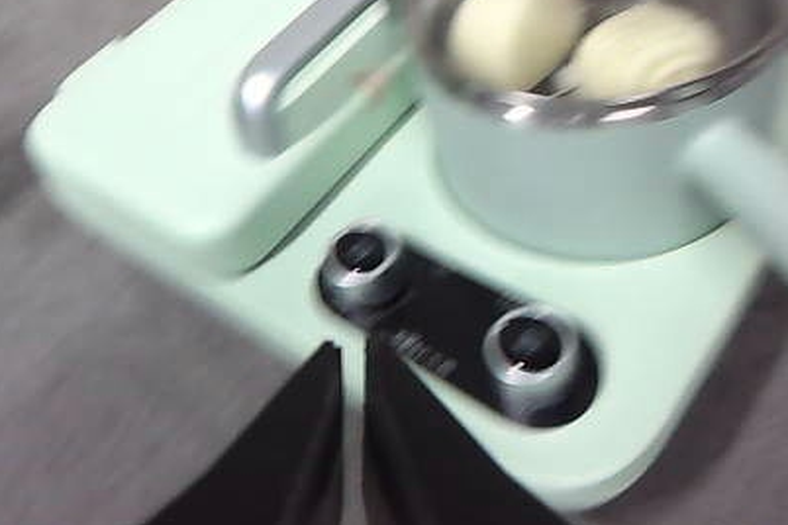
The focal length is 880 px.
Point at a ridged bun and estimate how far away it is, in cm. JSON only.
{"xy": [647, 49], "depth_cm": 36.1}
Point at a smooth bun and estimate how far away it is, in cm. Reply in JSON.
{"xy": [514, 28], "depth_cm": 38.7}
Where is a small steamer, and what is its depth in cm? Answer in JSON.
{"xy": [600, 151], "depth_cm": 32.7}
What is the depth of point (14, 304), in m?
0.502
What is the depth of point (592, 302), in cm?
36.2
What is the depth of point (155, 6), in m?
0.694
